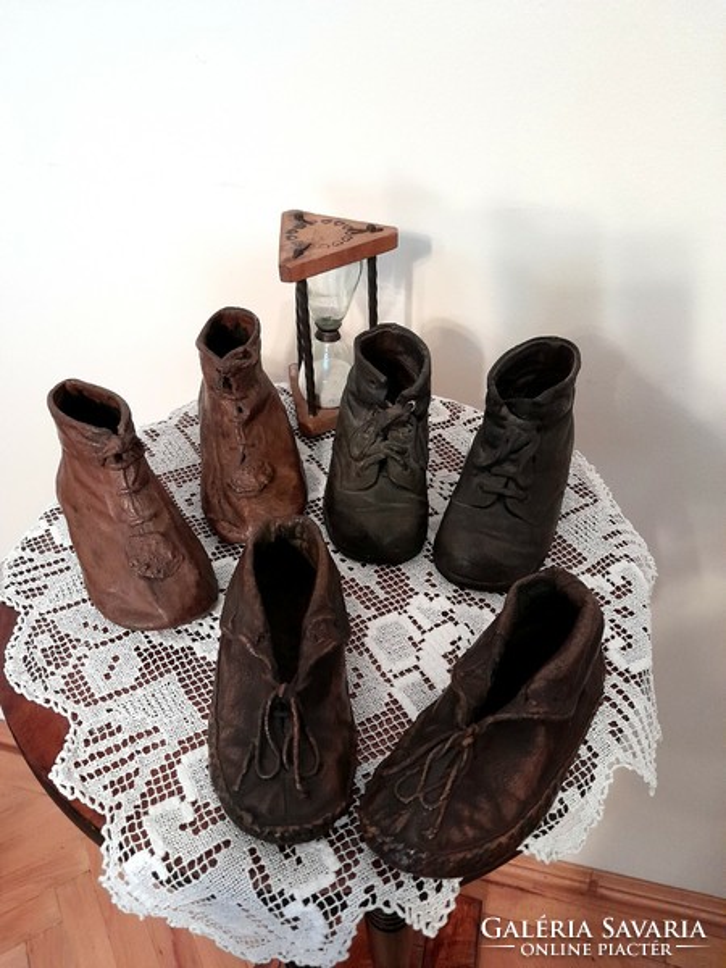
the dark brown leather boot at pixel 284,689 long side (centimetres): 13.9
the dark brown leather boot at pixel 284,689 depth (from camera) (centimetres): 54.0
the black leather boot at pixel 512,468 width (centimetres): 4.9
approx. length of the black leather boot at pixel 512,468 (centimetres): 13.0
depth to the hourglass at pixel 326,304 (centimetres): 70.6
